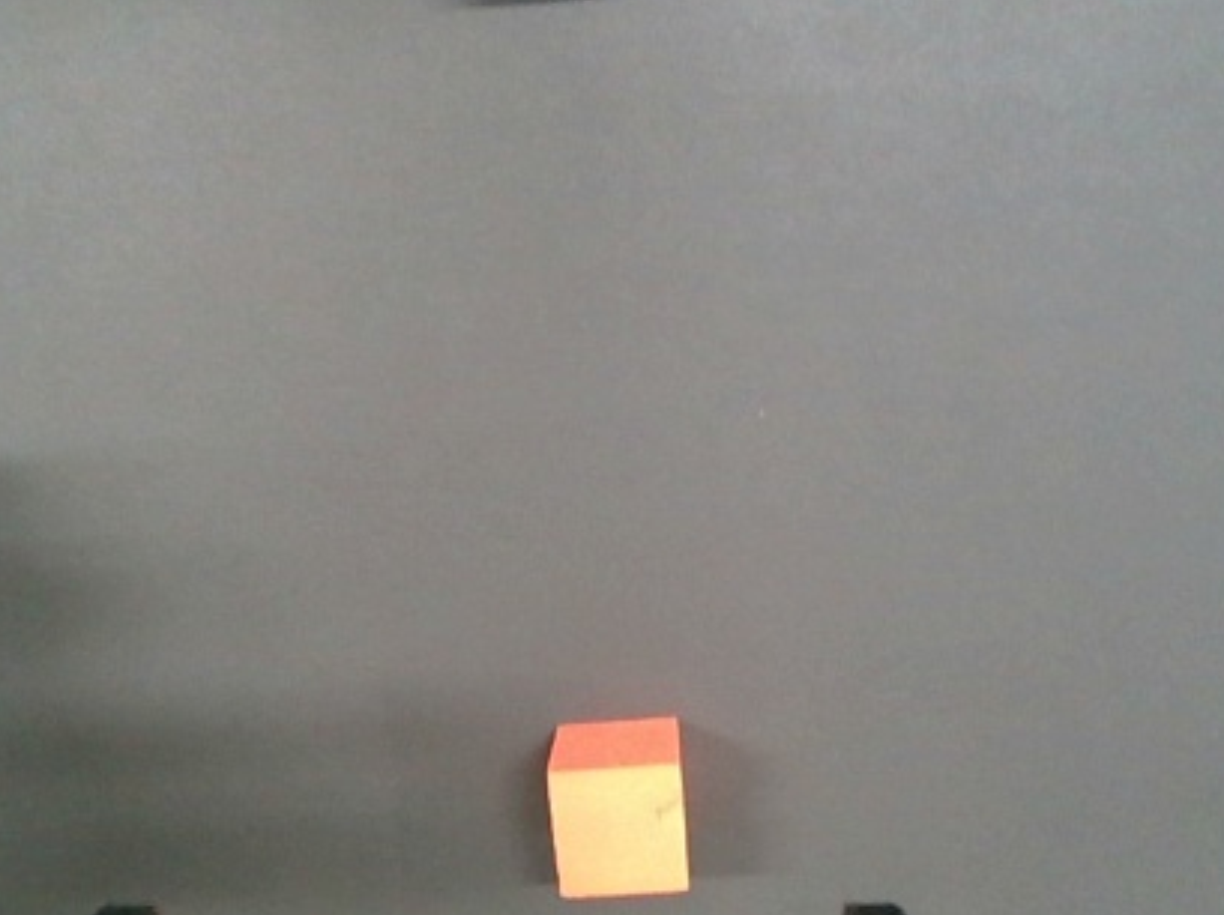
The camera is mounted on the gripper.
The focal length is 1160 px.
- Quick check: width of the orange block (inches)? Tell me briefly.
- About 2.5 inches across.
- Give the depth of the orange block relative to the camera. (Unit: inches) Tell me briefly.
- About 20.7 inches.
